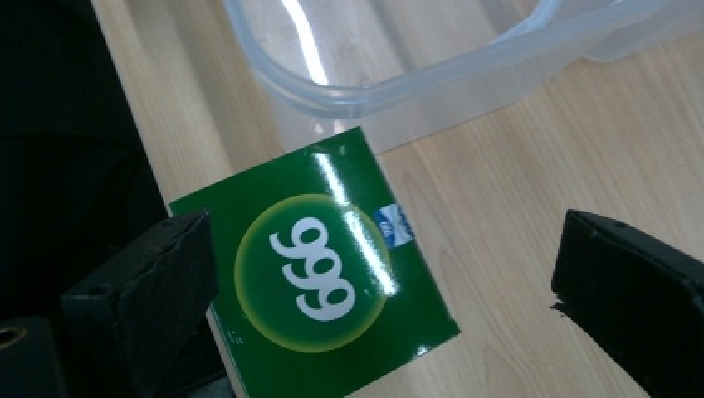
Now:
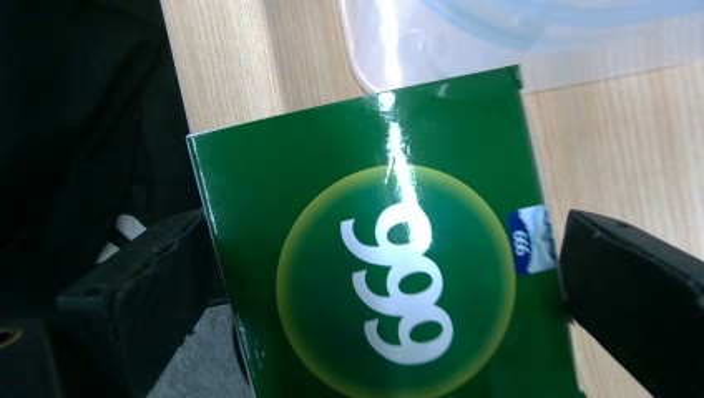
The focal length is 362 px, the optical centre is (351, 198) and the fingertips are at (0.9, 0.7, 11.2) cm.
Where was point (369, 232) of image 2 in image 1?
[288, 238]
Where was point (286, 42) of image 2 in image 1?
[231, 138]
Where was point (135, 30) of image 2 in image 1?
[117, 152]
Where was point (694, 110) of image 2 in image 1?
[534, 131]
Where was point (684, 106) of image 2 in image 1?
[526, 130]
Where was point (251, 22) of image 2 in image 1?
[205, 129]
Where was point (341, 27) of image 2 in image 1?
[269, 121]
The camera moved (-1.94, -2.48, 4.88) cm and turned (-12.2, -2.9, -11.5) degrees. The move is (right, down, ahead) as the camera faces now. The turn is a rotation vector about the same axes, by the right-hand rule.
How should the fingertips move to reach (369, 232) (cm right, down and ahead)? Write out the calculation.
Same point in image 1: (288, 238)
Lens distortion: small
Corrected for the turn = (288, 238) rotated by (12.2, 2.9, 11.5) degrees = (308, 150)
Disparity in y = 150 - 232 = -82 px
Pixels from centre = 150 - 198 = -48 px
Depth = (focal length * move down - pixels from centre * move ahead) / disparity = (362 * (-2.48) - (-48) * 4.88) / (-82) = (-897.76 - (-234.24)) / (-82) = -663.52 / (-82) = 8.1 cm
Right of the camera = (x - centre x) * depth / focal length = (369 - 351) * 8.1 / 362 = 0.4 cm
Down from the camera = (y - centre y) * depth / focal length = (232 - 198) * 8.1 / 362 = 0.8 cm
Offset = (right, down, depth) - fingertips = (0.4, 0.8, 8.1) - (0.9, 0.7, 11.2) = (-0.5, 0.1, -3.1) cm
Is that point where the fingertips would close? maybe
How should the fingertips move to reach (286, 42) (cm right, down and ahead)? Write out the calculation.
Same point in image 1: (231, 138)
Lens distortion: small
Corrected for the turn = (231, 138) rotated by (12.2, 2.9, 11.5) degrees = (267, 34)
Disparity in x = 267 - 286 = -19 px
Pixels from centre = 267 - 351 = -84 px
Depth = (focal length * move right - pixels from centre * move ahead) / disparity = (362 * (-1.94) - (-84) * 4.88) / (-19) = (-702.28 - (-409.92)) / (-19) = -292.36 / (-19) = 15.4 cm
Right of the camera = (x - centre x) * depth / focal length = (286 - 351) * 15.4 / 362 = -2.8 cm
Down from the camera = (y - centre y) * depth / focal length = (42 - 198) * 15.4 / 362 = -6.6 cm
Offset = (right, down, depth) - fingertips = (-2.8, -6.6, 15.4) - (0.9, 0.7, 11.2) = (-3.7, -7.3, 4.2) cm
Is that point where the fingertips would close? no
